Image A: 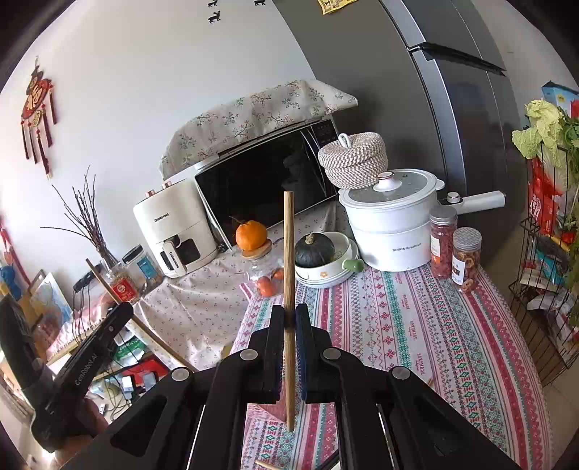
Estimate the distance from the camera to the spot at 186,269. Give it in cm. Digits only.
63.7
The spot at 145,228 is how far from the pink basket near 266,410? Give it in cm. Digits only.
64.3
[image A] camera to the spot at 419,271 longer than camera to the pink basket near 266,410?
yes
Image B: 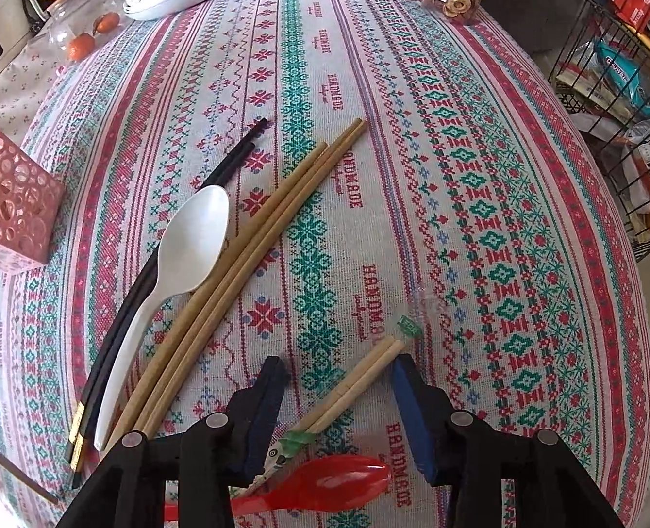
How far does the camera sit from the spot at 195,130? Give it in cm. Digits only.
16.9
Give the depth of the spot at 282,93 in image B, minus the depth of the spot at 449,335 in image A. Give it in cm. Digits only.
-11.8
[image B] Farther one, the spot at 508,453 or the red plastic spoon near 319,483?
red plastic spoon near 319,483
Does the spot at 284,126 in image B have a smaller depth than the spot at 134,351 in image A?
yes
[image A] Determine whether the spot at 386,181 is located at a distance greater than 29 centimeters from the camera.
yes
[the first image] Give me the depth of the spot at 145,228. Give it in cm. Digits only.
61.4
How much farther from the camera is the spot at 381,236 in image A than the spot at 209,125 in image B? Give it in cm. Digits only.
25.7
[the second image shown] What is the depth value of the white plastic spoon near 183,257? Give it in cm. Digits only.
13.4
